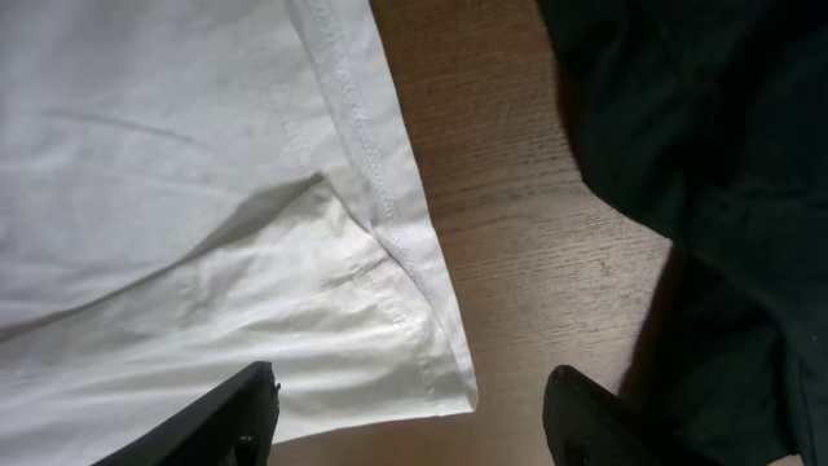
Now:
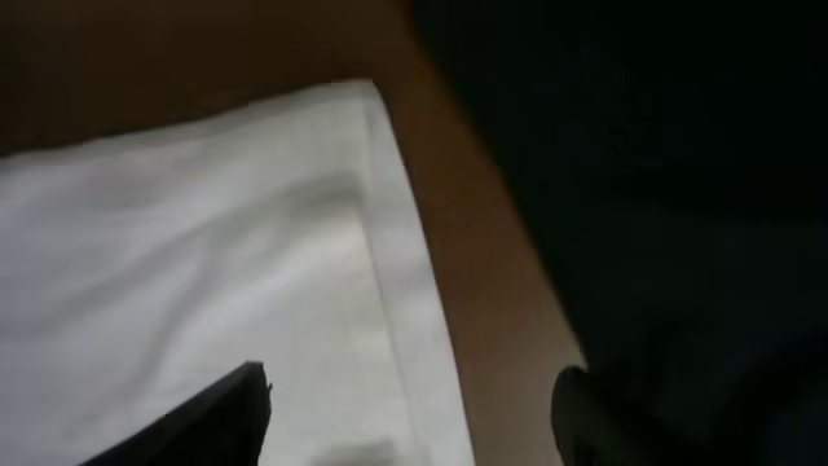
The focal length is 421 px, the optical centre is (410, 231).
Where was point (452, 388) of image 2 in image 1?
[390, 106]
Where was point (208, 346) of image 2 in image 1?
[73, 86]
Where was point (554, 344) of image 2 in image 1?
[512, 32]
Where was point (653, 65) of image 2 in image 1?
out of view
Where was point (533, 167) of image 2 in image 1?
out of view
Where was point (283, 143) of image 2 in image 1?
out of view
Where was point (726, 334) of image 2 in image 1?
out of view
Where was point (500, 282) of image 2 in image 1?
out of view
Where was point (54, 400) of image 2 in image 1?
out of view
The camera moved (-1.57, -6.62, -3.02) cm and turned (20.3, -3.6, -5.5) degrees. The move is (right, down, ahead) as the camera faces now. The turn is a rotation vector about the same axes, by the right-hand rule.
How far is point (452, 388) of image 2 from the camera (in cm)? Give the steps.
Same point in image 1: (390, 106)
Lens distortion: small
Corrected for the turn = (390, 106) rotated by (-20.3, 3.6, 5.5) degrees = (422, 259)
Shift in y = 259 − 388 = -129 px
Pixels from centre = 259 − 231 = 28 px
Depth = (focal length × move down − pixels from centre × move ahead) / shift = (421 × (-6.62) − 28 × (-3.02)) / (-129) = (-2787.02 − (-84.56)) / (-129) = -2702.46 / (-129) = 20.9 cm
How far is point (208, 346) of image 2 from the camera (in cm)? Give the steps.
Same point in image 1: (73, 86)
Lens distortion: small
Corrected for the turn = (73, 86) rotated by (-20.3, 3.6, 5.5) degrees = (141, 216)
Shift in y = 216 − 346 = -130 px
Pixels from centre = 216 − 231 = -15 px
Depth = (focal length × move down − pixels from centre × move ahead) / shift = (421 × (-6.62) − (-15) × (-3.02)) / (-130) = (-2787.02 − 45.3) / (-130) = -2832.32 / (-130) = 21.8 cm
